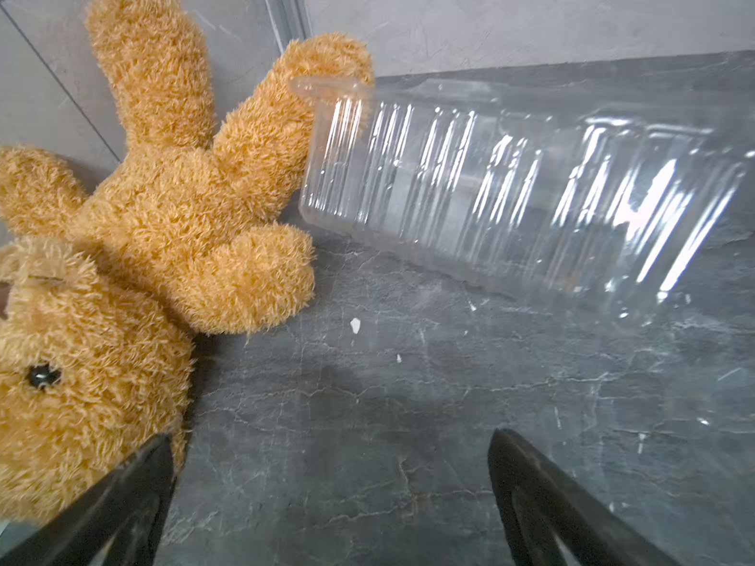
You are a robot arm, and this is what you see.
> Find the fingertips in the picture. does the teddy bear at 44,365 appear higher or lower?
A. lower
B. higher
B
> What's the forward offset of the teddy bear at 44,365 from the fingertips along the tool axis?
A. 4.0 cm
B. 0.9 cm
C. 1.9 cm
A
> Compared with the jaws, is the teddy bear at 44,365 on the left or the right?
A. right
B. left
B
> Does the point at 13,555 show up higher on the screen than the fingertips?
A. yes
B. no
B
